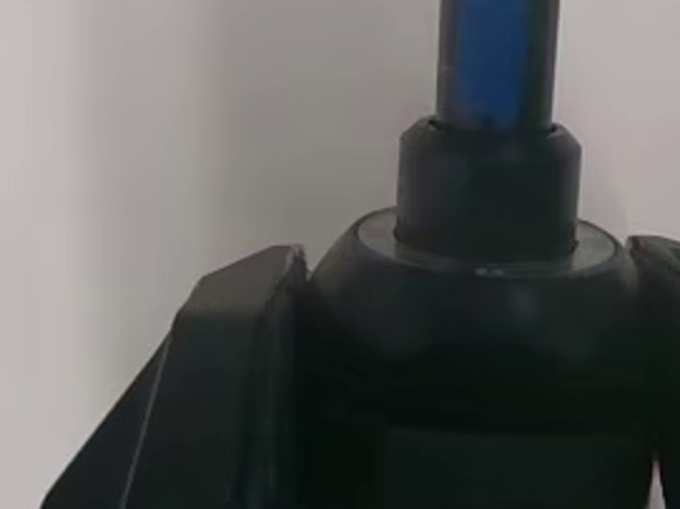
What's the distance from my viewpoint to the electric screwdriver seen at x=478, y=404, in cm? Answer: about 8.1 cm
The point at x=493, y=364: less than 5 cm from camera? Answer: no
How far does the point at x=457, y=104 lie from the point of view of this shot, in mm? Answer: about 85 mm
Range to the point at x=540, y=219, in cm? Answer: about 8.6 cm
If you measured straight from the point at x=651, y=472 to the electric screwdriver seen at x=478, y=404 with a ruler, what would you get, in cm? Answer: about 2.2 cm
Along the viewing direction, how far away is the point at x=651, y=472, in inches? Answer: about 3.6 in
